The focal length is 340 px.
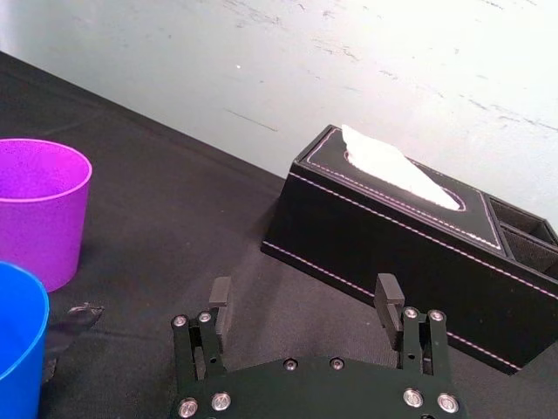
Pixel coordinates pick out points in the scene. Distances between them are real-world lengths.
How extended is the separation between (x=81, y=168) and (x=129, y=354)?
0.117 metres

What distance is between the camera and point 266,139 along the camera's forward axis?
70.1 cm

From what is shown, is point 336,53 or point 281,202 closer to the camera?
point 281,202

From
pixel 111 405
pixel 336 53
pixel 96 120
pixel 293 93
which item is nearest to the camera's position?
pixel 111 405

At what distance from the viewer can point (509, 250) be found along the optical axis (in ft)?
0.829

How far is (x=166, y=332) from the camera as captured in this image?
0.733 feet

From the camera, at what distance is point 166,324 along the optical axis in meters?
0.228

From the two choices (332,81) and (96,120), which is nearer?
(96,120)

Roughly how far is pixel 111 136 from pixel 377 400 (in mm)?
394

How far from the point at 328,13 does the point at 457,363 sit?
21.23 inches

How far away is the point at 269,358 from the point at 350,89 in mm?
506

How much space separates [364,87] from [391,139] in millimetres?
102

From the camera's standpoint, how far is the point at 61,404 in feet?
0.568

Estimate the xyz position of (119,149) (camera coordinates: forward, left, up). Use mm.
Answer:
(378, 180, 72)

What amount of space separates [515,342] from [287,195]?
0.214m

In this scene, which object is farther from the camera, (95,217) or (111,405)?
(95,217)

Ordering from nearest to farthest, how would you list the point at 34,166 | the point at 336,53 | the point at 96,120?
the point at 34,166, the point at 96,120, the point at 336,53

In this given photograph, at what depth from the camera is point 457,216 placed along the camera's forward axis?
0.275 meters

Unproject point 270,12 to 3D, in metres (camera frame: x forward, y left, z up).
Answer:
(0.591, 0.020, 0.351)

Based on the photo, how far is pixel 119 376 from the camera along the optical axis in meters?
0.192

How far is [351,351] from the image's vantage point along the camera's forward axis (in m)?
0.257

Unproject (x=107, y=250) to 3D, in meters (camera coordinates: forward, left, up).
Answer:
(0.262, 0.134, -0.028)

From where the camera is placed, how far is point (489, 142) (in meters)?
0.567
